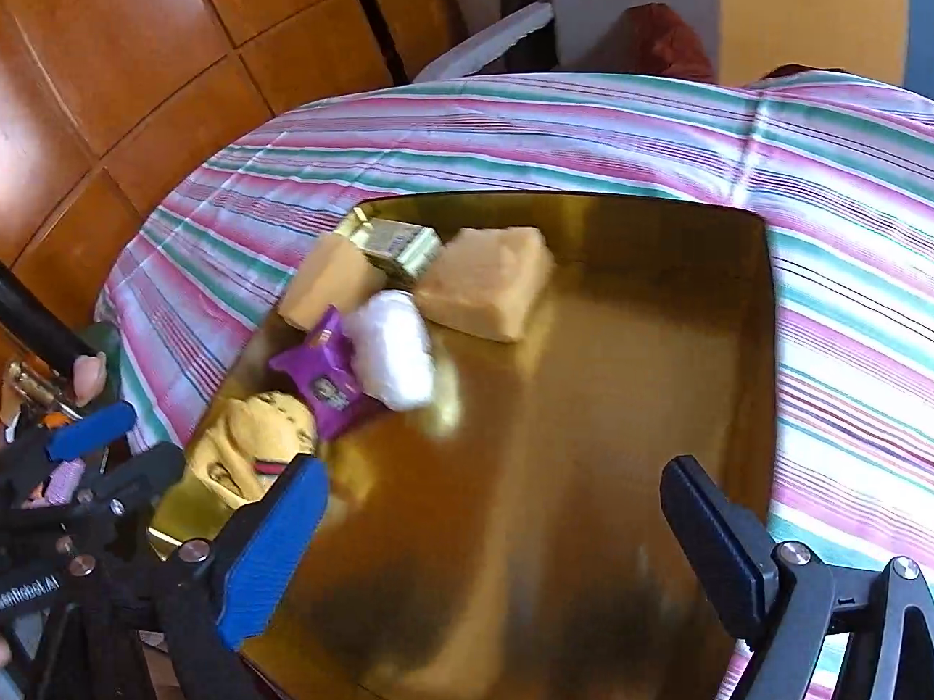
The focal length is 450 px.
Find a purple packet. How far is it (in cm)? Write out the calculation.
Pixel: (317, 366)
Edges: (304, 340), (355, 425)
Span in the image = sqrt((355 - 304)^2 + (425 - 340)^2) = 99 px
Actual span ≈ 5.7 cm
Distance from the camera = focal length * actual span / span in the image = 450 * 5.7 / 99 = 25.9 cm
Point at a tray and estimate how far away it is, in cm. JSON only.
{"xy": [494, 595], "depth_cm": 17.7}
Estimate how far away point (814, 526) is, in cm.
15.0
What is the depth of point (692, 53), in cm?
63.7
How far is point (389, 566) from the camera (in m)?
0.196
